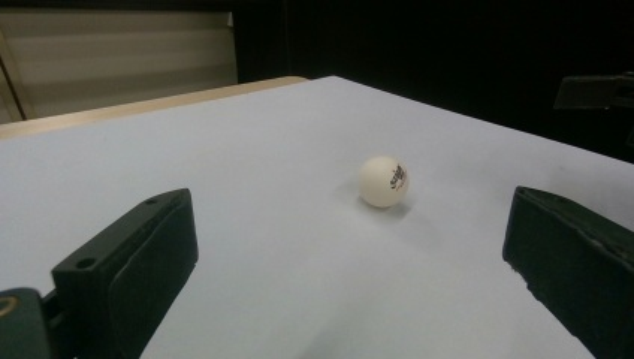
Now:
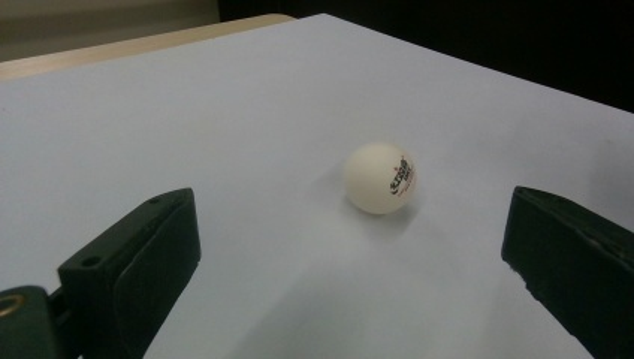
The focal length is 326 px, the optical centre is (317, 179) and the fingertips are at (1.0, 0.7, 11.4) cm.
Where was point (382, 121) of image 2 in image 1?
[382, 151]
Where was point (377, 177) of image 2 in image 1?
[380, 177]
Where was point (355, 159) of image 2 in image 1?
[362, 168]
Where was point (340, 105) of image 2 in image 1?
[349, 140]
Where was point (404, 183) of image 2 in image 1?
[400, 181]
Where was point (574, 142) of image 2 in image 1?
[535, 168]
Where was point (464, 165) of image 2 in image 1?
[448, 180]
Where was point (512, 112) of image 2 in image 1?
[487, 147]
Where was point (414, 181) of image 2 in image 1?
[407, 181]
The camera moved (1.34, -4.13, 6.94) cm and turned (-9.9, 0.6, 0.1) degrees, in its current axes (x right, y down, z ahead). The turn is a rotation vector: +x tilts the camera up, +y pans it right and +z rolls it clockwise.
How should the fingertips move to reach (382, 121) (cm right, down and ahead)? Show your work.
Match in image 1: (382, 151)
Lens distortion: small
Corrected for the turn = (382, 151) rotated by (9.9, -0.6, -0.1) degrees = (380, 93)
Disparity in y = 93 - 121 = -28 px
Pixels from centre = 93 - 179 = -86 px
Depth = (focal length * move down - pixels from centre * move ahead) / disparity = (326 * (-4.13) - (-86) * 6.94) / (-28) = (-1346.38 - (-596.84)) / (-28) = -749.54 / (-28) = 26.8 cm
Right of the camera = (x - centre x) * depth / focal length = (382 - 317) * 26.8 / 326 = 5.3 cm
Down from the camera = (y - centre y) * depth / focal length = (121 - 179) * 26.8 / 326 = -4.8 cm
From the fingertips = (right, down, depth) - fingertips = (5.3, -4.8, 26.8) - (1.0, 0.7, 11.4) = (4.3, -5.5, 15.4) cm
Between the fingers? no
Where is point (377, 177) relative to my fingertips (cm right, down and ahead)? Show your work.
Match in image 1: (380, 177)
Lens distortion: small
Corrected for the turn = (380, 177) rotated by (9.9, -0.6, -0.1) degrees = (377, 120)
Disparity in y = 120 - 177 = -57 px
Pixels from centre = 120 - 179 = -59 px
Depth = (focal length * move down - pixels from centre * move ahead) / disparity = (326 * (-4.13) - (-59) * 6.94) / (-57) = (-1346.38 - (-409.46)) / (-57) = -936.92 / (-57) = 16.4 cm
Right of the camera = (x - centre x) * depth / focal length = (377 - 317) * 16.4 / 326 = 3.0 cm
Down from the camera = (y - centre y) * depth / focal length = (177 - 179) * 16.4 / 326 = -0.1 cm
From the fingertips = (right, down, depth) - fingertips = (3.0, -0.1, 16.4) - (1.0, 0.7, 11.4) = (2.0, -0.8, 5.0) cm
Between the fingers? no
